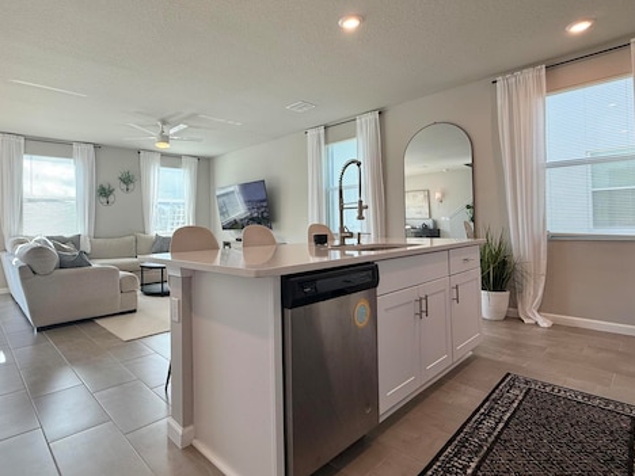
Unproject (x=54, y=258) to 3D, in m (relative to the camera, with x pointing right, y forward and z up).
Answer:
(-2.73, 3.22, -0.21)

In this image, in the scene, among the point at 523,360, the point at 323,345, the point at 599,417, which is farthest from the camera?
the point at 523,360

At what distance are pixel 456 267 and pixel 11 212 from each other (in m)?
6.44

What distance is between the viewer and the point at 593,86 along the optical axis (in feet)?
11.7

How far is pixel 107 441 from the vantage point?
1.63 m

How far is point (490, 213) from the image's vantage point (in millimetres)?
4129

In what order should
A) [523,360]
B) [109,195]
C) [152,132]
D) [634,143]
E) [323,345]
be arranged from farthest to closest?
[109,195] → [152,132] → [634,143] → [523,360] → [323,345]

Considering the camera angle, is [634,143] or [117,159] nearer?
[634,143]

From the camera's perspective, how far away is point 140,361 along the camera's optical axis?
257 centimetres

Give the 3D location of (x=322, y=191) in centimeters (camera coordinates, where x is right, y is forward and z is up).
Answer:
(2, 556, 76)

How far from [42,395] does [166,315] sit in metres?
1.82

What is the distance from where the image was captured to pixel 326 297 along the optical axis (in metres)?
1.40

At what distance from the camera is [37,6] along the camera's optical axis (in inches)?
78.5

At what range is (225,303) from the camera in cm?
142

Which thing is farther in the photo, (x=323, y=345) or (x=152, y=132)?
(x=152, y=132)

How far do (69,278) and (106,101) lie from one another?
2158mm

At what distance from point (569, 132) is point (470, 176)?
0.94 m

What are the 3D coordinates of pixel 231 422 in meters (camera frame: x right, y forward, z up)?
(-0.38, 1.45, -0.77)

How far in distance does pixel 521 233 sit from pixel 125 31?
13.5 feet

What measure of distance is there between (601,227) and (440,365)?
2455 millimetres

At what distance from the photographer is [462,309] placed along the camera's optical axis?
260cm

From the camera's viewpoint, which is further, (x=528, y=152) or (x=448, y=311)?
(x=528, y=152)

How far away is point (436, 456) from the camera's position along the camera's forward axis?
169 centimetres
